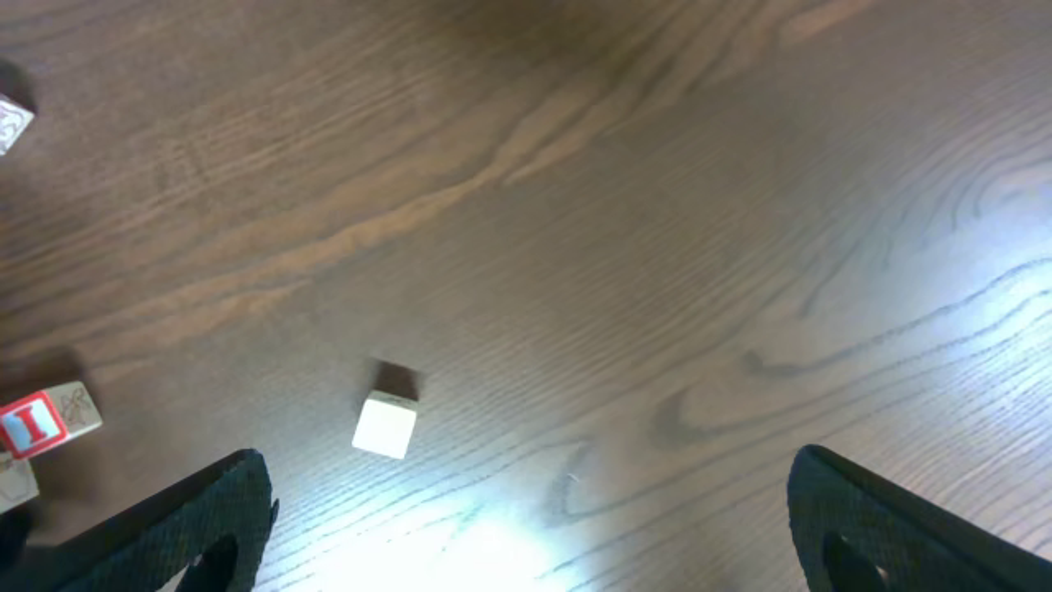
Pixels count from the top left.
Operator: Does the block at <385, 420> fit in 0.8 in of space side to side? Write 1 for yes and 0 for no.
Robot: 0
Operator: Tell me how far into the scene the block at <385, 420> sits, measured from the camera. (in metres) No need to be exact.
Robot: ~0.31 m.
